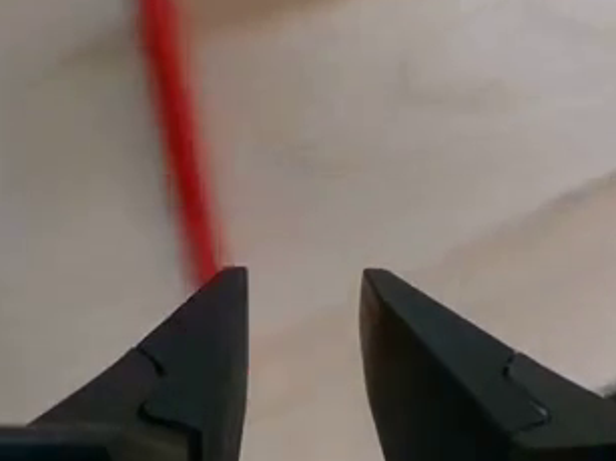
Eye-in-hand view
Tell me the distance between the spot at column 283, row 315 and the red pencil near column 161, row 45. Measure in metres. Roughly is fine.
0.06m
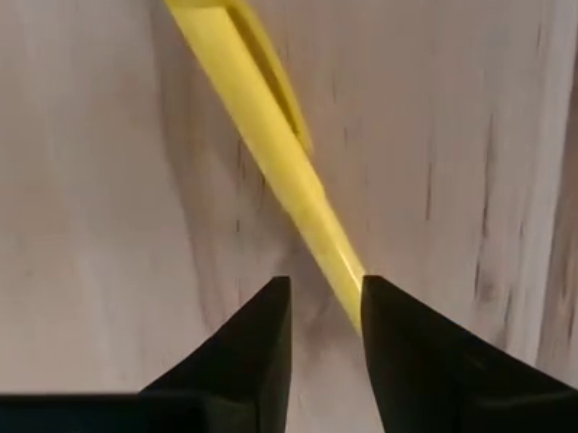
Tell me the distance between the spot at column 239, row 316 and the yellow pen near column 255, row 99. Measure in metres. Roughly is fine.
0.05m
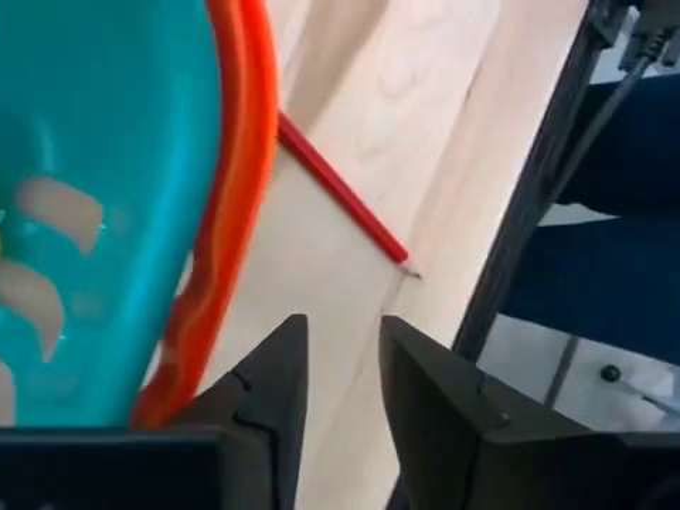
Tell me the distance between the spot at column 425, row 378 and the spot at column 459, row 23. Measure in metres. Roughly is fine.
0.18m
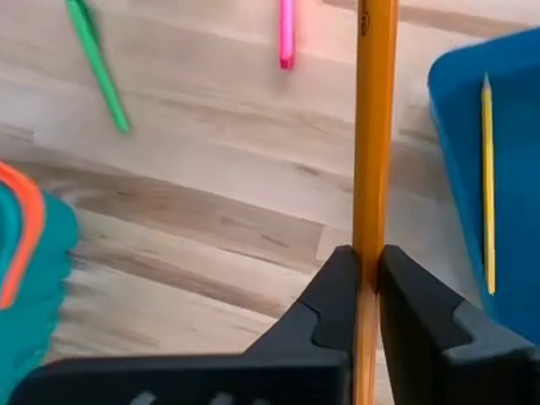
Tell me the distance between the yellow pencil near column 488, row 178 and the spot at column 368, row 71. Measure in metres. Roughly is fine.
0.28m
